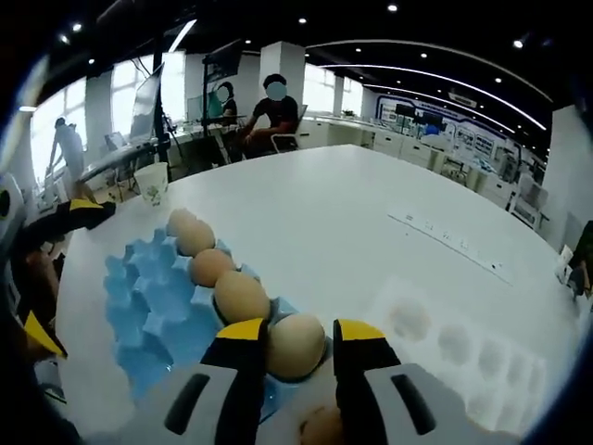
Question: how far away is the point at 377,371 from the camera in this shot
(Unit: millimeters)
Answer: 53

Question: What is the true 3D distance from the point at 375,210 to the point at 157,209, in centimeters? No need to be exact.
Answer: 42

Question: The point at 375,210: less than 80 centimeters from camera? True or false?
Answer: True.

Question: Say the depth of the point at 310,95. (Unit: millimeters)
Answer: 4985

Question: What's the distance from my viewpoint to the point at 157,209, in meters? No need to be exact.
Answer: 0.31

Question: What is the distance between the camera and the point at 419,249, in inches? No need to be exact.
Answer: 10

